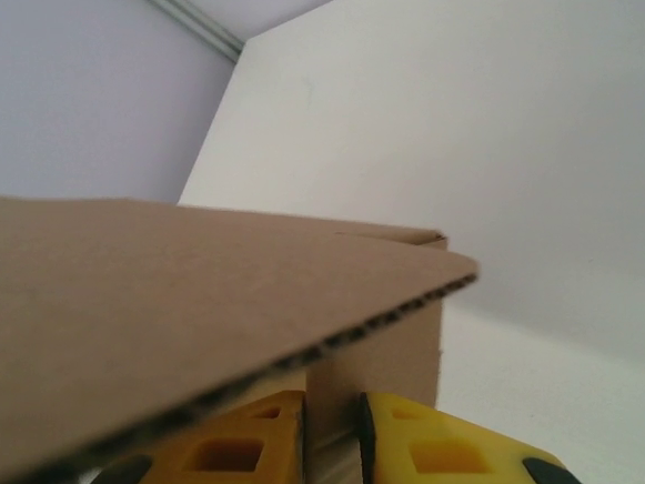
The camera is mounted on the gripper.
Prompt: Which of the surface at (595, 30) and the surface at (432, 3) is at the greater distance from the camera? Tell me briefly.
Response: The surface at (432, 3) lies farther out.

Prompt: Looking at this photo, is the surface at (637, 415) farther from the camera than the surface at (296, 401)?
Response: Yes.

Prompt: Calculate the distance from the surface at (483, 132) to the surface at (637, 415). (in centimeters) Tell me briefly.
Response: 19.9 cm

